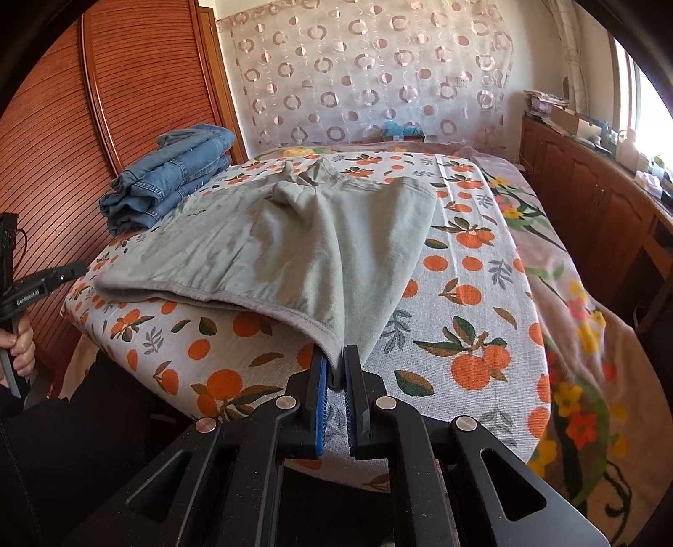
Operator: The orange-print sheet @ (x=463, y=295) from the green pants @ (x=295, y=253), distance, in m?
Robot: 0.147 metres.
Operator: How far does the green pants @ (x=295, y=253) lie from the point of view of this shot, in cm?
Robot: 22.9 centimetres.
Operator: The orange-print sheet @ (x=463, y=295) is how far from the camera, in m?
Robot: 0.179 metres.
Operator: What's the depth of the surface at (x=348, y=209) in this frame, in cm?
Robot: 26.9 centimetres.
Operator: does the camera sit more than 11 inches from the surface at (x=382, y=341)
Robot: No.
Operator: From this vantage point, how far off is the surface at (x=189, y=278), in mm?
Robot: 231 millimetres.
